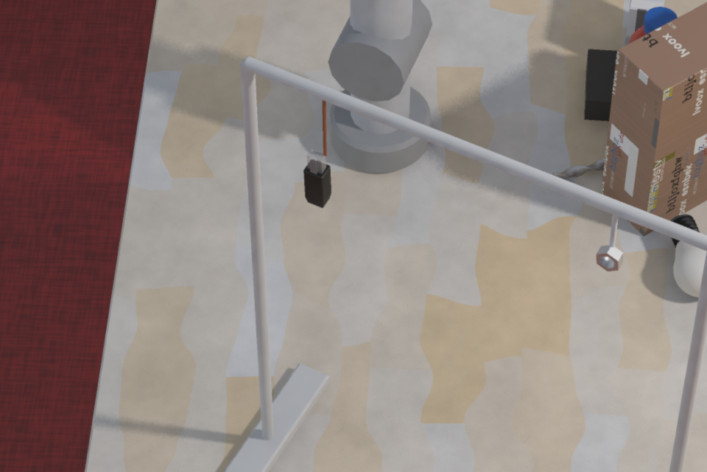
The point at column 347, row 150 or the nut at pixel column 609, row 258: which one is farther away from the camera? point at column 347, row 150
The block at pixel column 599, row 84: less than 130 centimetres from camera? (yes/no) No.
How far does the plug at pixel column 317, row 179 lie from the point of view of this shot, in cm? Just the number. 169
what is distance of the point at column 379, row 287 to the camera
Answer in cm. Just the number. 211
